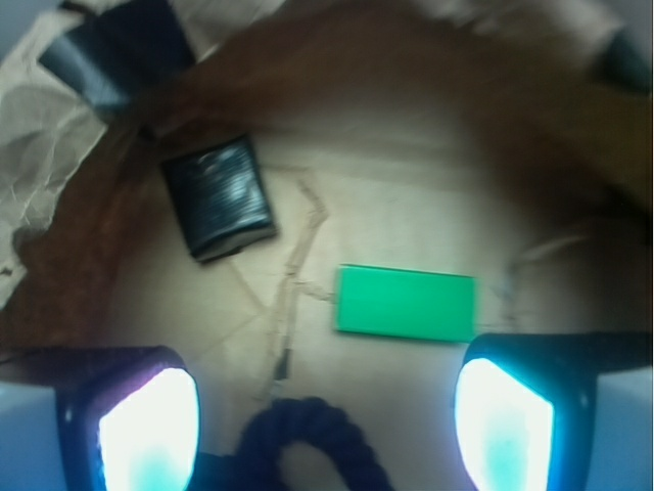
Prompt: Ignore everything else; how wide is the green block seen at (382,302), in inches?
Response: Just about 1.1 in.

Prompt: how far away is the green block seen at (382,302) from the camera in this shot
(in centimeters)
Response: Approximately 14.8 cm.

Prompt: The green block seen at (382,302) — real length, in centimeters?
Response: I make the green block seen at (382,302) about 5.9 cm.

